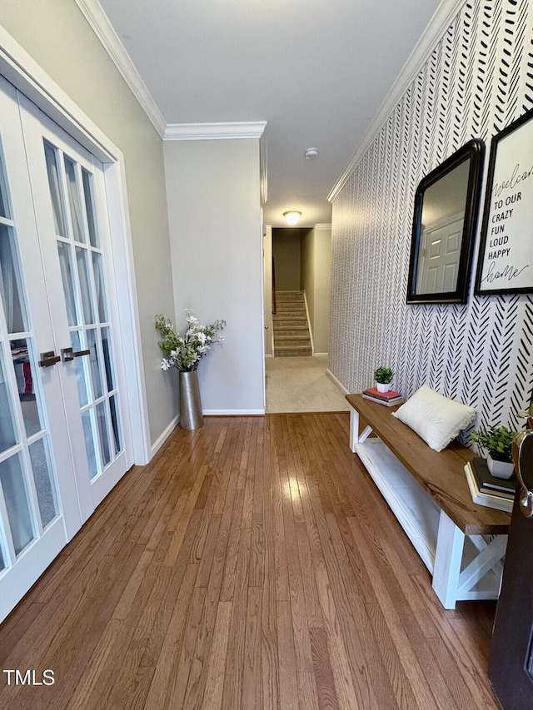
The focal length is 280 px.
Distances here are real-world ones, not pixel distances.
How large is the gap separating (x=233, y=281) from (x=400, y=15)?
194 cm

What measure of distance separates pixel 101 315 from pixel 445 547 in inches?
83.2

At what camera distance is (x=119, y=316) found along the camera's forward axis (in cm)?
189

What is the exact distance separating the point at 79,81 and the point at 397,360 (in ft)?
8.52

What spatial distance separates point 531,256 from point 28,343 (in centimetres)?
208

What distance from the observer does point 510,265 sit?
116 centimetres

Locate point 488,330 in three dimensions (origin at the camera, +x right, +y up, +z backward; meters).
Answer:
(1.04, 0.11, -1.30)

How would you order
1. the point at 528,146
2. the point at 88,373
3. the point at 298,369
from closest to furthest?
the point at 528,146, the point at 88,373, the point at 298,369

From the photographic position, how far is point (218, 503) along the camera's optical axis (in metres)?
1.66

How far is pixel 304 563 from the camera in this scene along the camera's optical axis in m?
1.27

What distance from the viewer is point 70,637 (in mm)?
993

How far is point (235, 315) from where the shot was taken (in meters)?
2.74

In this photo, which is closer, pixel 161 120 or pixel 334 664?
pixel 334 664

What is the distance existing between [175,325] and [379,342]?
6.49ft

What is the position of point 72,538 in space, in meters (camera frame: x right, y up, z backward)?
(-1.00, -0.94, -1.42)

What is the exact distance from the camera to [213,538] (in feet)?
4.66

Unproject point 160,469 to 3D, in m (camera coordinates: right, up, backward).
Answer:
(-0.78, -0.84, -2.04)

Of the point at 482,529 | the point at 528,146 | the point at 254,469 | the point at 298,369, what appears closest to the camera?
the point at 482,529

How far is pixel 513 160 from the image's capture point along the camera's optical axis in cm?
113

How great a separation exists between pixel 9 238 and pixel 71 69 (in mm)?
946

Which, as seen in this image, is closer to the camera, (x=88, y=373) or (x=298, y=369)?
(x=88, y=373)

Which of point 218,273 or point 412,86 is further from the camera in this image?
point 218,273

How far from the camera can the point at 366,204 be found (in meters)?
2.81
